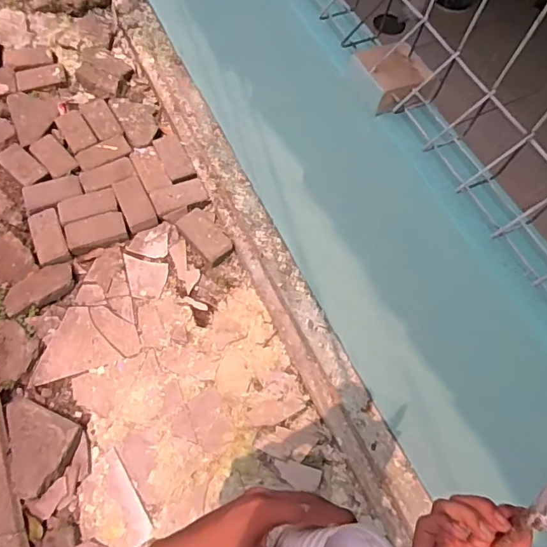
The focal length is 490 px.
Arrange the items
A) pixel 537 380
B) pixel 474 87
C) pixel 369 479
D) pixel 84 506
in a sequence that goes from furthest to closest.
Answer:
pixel 369 479 > pixel 84 506 > pixel 537 380 > pixel 474 87

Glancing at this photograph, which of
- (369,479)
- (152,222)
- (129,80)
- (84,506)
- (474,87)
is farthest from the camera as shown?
(129,80)

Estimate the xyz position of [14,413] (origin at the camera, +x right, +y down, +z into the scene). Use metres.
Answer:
(-0.768, 0.414, 1.388)

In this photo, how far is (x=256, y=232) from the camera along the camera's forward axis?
178.8 cm

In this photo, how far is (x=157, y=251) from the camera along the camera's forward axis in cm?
172.2

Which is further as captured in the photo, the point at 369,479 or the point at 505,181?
the point at 369,479

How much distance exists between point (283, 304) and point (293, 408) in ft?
1.13

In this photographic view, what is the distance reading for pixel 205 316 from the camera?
165.5 centimetres

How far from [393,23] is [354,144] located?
0.26 metres

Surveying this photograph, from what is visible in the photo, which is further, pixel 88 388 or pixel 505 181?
pixel 88 388

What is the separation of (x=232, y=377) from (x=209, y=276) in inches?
14.58

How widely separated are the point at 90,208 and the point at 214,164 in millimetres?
507

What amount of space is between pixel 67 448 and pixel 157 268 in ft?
2.11

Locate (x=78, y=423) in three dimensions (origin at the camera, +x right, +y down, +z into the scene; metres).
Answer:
(-0.584, 0.445, 1.421)

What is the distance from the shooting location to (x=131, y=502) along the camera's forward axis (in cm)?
136.0

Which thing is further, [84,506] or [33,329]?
[33,329]

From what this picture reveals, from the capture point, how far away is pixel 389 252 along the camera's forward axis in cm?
127.3

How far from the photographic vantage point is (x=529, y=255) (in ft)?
2.81

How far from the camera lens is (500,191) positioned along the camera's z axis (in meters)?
0.90

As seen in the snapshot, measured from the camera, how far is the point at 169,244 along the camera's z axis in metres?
1.74

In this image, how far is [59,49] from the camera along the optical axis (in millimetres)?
2002

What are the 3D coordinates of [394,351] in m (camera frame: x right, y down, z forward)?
(0.329, 0.214, 1.410)

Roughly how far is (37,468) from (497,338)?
1.20 metres
